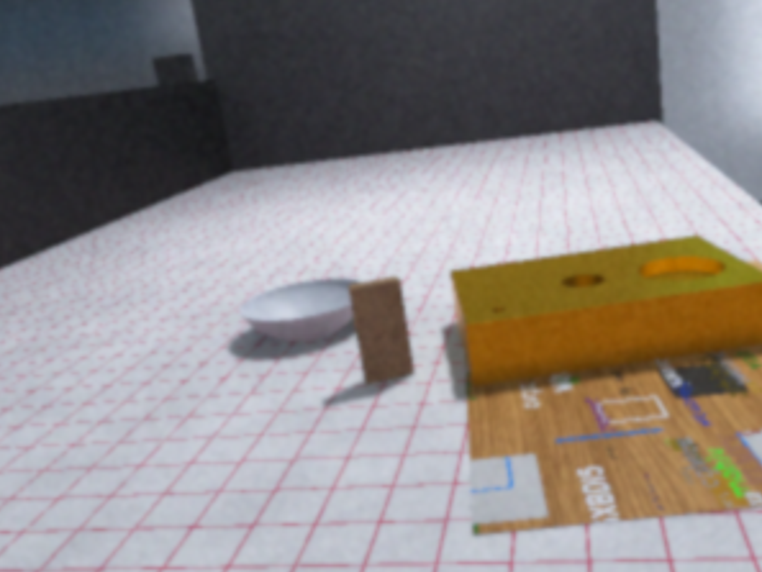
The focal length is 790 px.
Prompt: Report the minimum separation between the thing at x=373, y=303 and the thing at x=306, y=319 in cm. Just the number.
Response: 8

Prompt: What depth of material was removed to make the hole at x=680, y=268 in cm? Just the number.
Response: 1

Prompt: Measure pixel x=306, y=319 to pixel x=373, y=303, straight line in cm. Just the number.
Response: 10

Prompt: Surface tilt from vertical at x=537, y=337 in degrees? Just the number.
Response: 0

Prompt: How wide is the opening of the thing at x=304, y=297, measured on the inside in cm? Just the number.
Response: 10

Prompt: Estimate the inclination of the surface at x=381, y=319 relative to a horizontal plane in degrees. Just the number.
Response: 90

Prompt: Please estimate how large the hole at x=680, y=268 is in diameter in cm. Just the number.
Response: 5

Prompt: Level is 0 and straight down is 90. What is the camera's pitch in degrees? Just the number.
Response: 16

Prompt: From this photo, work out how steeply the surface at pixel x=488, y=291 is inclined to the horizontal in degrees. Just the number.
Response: 0

